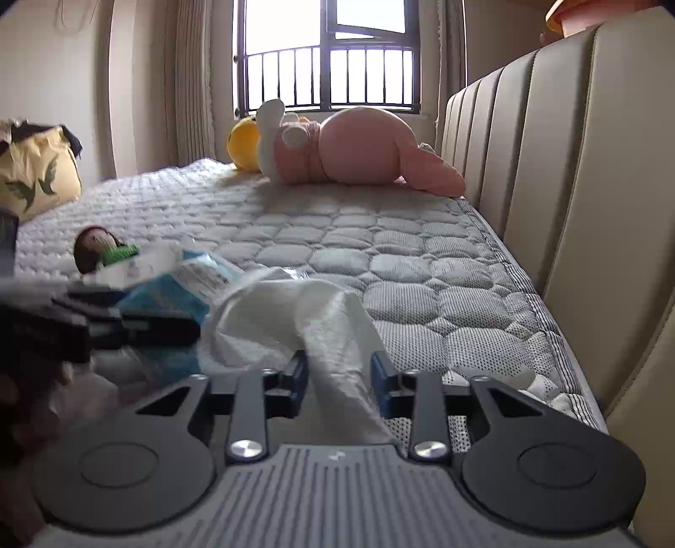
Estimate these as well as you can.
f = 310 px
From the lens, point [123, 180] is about 131 centimeters away.
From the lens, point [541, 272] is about 32 centimeters away.
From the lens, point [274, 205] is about 61 centimeters away.
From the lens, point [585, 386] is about 18 centimeters away.
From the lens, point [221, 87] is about 193 centimeters away.
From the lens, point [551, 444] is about 5 centimeters away.
